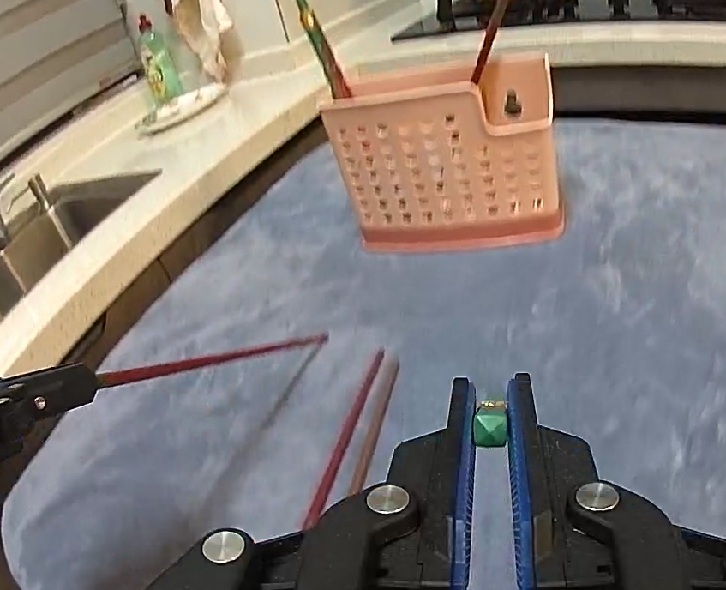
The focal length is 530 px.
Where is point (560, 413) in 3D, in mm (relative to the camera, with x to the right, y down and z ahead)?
(116, 73, 300)

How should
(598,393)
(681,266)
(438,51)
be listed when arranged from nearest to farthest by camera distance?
(598,393) < (681,266) < (438,51)

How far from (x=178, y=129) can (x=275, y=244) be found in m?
0.487

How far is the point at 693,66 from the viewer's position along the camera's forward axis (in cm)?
61.8

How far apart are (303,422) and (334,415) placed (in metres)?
0.023

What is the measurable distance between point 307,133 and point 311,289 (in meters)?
0.416

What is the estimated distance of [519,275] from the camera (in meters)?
0.406

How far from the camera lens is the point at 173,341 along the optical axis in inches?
19.01

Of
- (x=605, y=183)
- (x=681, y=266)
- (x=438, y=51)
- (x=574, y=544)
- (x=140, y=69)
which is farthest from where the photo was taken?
(x=140, y=69)

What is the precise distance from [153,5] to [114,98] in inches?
9.04

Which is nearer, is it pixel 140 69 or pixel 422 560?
pixel 422 560

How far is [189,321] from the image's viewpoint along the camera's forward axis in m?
0.500

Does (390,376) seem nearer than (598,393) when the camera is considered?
No

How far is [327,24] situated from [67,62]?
611 mm

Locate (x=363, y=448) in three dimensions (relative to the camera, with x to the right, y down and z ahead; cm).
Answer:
(-0.3, 9.7, 32.9)

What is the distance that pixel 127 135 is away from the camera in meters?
1.039

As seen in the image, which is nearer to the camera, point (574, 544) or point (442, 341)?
point (574, 544)

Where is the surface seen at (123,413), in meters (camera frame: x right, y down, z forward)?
(-0.214, 0.103, 0.426)

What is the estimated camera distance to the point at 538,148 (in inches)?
15.12

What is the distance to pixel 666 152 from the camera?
0.483 meters

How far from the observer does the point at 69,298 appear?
50.2 centimetres

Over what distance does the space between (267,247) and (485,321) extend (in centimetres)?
27.2

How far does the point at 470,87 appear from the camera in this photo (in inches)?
14.15
